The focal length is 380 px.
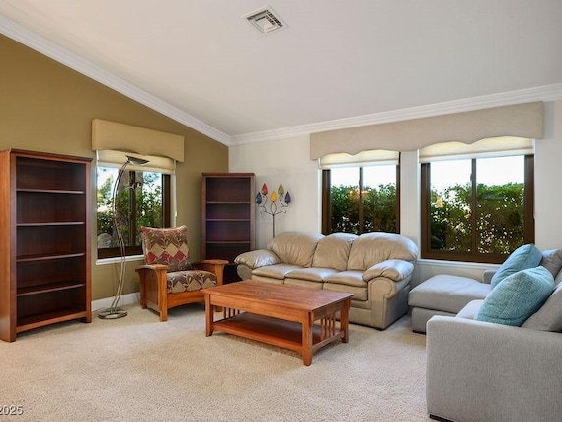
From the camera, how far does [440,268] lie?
462cm

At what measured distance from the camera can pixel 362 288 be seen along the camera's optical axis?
13.2 ft

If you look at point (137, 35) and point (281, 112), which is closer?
point (137, 35)

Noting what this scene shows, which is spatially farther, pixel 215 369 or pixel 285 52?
pixel 285 52

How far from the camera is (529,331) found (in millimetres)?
2001

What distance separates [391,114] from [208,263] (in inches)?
117

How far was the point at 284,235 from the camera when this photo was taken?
5.52m

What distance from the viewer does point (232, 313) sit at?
4.52 metres

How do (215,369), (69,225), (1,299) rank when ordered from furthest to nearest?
(69,225) > (1,299) > (215,369)

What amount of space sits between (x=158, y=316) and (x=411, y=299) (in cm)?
283

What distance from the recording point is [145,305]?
4.81m

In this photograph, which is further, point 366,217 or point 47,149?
point 366,217

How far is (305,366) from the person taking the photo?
303 cm

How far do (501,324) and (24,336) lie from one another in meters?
4.13

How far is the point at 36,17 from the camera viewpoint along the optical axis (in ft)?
12.4

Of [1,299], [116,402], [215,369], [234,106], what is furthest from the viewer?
[234,106]

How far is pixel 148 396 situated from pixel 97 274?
2644 mm

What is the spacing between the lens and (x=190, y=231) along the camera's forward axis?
585 centimetres

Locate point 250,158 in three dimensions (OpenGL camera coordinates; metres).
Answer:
(-0.50, 0.86, -6.30)

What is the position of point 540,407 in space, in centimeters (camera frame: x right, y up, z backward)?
(128, -97, -189)

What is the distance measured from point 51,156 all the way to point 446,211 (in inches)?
175

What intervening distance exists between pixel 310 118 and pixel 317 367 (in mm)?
3406

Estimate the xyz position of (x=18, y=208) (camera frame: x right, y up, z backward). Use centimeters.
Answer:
(-276, 3, -405)
